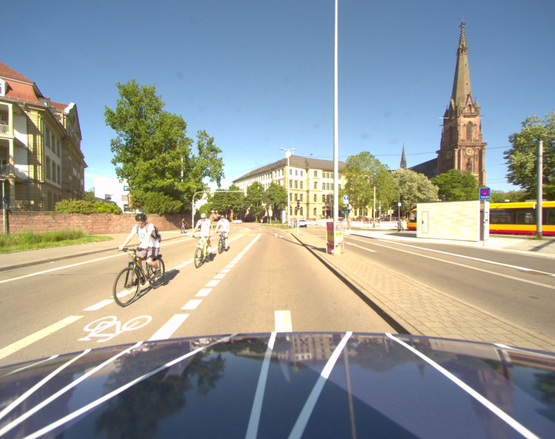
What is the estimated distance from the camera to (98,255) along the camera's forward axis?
37.2 ft

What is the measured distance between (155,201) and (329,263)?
26841 millimetres

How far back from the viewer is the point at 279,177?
77145 millimetres

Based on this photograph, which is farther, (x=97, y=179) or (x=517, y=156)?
(x=97, y=179)

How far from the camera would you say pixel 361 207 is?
242 feet

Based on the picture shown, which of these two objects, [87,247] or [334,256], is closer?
[334,256]

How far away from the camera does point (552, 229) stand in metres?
19.8

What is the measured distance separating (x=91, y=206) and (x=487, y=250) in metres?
31.8

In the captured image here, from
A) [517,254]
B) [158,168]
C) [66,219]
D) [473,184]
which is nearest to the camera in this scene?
[517,254]

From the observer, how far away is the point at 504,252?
11.0 m

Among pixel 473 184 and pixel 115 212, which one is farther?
pixel 473 184

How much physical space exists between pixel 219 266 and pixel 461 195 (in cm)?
8934

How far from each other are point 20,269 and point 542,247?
25.9m

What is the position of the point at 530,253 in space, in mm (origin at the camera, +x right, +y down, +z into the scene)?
(12418, 1660, 11093)

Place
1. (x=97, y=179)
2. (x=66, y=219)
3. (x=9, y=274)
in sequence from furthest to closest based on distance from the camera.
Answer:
1. (x=97, y=179)
2. (x=66, y=219)
3. (x=9, y=274)

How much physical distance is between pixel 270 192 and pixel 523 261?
59.5 m

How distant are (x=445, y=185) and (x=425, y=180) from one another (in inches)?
935

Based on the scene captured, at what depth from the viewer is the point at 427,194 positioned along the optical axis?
6168cm

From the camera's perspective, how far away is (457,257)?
10038 millimetres

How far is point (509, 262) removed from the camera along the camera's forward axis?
8.77m

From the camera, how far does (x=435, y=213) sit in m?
16.9

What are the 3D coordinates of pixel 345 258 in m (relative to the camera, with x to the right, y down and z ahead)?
(2.58, 1.48, 8.42)

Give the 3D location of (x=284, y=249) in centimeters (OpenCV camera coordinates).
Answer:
(39, 166, 1220)
